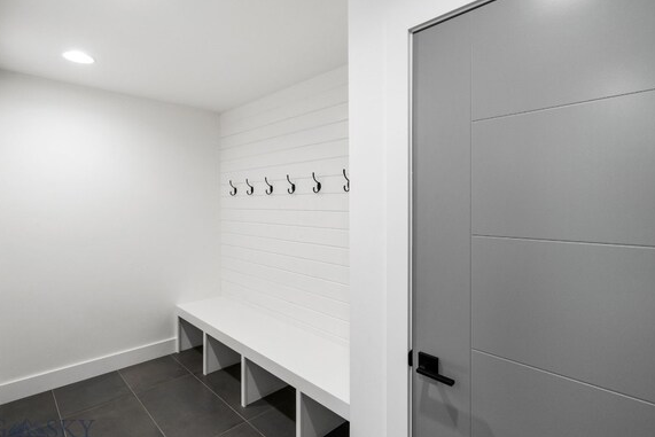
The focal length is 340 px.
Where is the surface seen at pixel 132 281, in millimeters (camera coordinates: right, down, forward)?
(-1924, 620, 3288)

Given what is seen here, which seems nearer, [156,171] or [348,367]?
[348,367]

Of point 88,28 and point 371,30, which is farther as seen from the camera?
point 88,28

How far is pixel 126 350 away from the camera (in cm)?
327

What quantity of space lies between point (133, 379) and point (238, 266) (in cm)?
137

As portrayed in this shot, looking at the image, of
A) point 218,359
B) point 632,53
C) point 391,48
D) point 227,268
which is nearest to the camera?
point 632,53

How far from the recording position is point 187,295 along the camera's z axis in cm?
366

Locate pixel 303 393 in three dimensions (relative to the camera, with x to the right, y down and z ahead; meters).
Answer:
(-0.16, 1.12, 2.16)

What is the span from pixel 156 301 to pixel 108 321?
44 centimetres

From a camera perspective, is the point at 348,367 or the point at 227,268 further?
the point at 227,268

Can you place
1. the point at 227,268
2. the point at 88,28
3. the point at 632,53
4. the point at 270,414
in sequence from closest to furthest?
the point at 632,53
the point at 88,28
the point at 270,414
the point at 227,268

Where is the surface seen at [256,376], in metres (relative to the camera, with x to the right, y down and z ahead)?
(-0.59, 1.29, 2.76)

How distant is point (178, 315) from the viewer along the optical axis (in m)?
3.54

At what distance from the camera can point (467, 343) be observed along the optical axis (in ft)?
3.77

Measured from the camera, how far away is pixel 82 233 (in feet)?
9.80

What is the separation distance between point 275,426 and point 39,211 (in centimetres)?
258

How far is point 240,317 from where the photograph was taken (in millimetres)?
3219

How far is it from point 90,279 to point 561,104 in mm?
3632

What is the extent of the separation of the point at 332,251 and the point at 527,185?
1.79 meters

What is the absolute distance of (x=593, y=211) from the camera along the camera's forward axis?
0.91 meters

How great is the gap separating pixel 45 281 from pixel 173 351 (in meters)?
1.38

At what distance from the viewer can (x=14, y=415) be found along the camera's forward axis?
250 centimetres

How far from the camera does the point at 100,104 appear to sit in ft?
9.99
